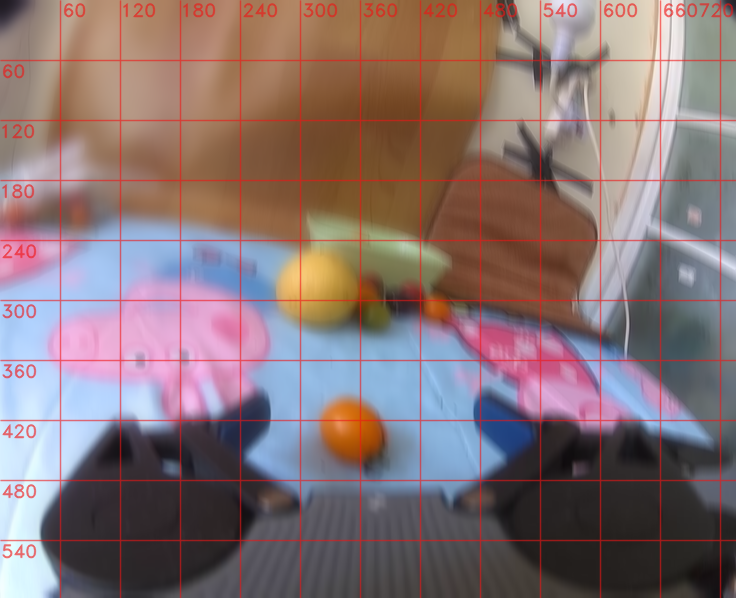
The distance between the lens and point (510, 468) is 68 millimetres.
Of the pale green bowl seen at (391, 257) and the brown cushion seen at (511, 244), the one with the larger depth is the brown cushion.
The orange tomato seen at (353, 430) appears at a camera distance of 152 millimetres.
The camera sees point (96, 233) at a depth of 299 millimetres.
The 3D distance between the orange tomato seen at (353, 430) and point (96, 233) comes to 388 millimetres.
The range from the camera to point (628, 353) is 565 millimetres.
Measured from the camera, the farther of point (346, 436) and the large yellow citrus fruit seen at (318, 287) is the large yellow citrus fruit seen at (318, 287).
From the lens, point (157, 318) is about 208 millimetres away.
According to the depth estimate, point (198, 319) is 225 millimetres from the camera.
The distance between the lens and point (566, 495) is 53 millimetres.
